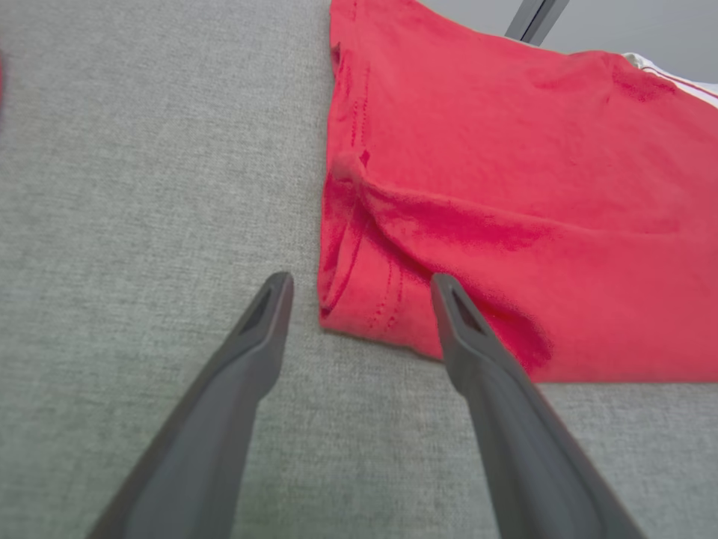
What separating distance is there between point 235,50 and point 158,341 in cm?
15.3

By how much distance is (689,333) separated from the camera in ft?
0.48

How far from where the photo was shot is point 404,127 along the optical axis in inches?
7.01

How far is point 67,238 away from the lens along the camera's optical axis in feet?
0.39

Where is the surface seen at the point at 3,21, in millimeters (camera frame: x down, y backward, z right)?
(-119, -168, -171)

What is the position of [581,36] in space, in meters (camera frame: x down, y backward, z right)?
(-0.355, -0.527, 0.338)

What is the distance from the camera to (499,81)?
206 mm

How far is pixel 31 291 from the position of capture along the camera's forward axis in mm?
111

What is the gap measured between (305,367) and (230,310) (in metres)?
0.03

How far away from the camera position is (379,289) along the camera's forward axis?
0.402 ft

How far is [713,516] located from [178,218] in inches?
8.42

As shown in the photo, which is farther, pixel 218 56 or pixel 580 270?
pixel 218 56

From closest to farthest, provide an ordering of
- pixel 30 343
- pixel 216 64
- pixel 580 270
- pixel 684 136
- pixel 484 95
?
pixel 30 343, pixel 580 270, pixel 216 64, pixel 484 95, pixel 684 136

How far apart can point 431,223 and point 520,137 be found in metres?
0.09

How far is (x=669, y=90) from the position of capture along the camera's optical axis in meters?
0.24

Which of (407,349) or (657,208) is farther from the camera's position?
(657,208)

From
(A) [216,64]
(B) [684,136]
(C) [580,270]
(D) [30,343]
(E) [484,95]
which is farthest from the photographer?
(B) [684,136]

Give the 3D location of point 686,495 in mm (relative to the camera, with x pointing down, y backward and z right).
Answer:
(78, -119, 113)

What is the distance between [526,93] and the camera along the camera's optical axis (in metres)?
0.20

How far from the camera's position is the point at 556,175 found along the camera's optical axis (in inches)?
7.22

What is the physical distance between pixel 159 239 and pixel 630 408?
0.18 metres

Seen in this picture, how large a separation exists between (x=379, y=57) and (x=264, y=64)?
0.201 feet

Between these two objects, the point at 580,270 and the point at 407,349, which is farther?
the point at 580,270
